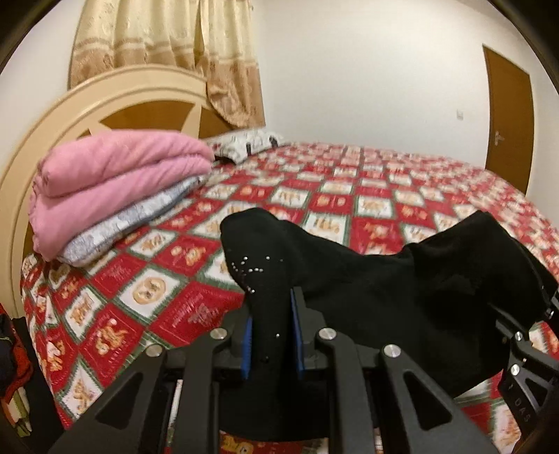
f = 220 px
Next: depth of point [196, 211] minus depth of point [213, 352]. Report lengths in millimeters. 420 millimeters
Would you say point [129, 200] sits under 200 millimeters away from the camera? no
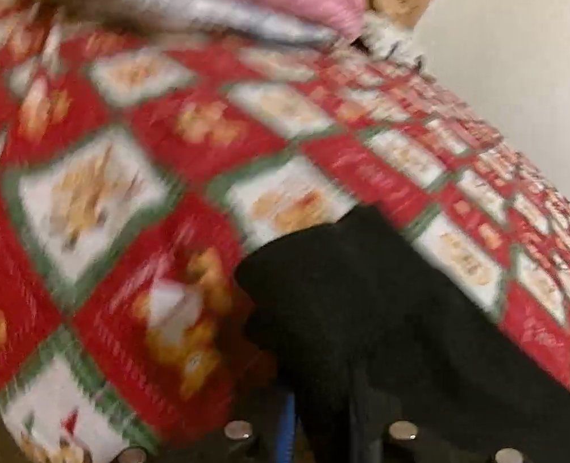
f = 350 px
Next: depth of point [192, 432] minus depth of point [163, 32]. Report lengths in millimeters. -229 millimeters
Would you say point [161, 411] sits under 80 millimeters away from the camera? no
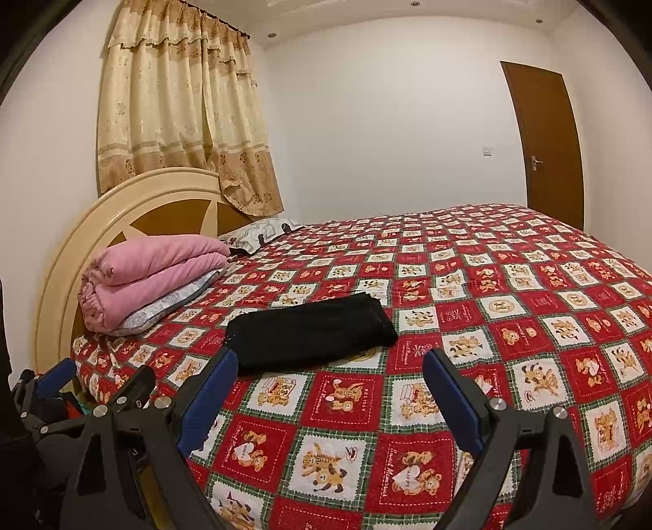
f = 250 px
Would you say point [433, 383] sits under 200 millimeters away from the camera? yes
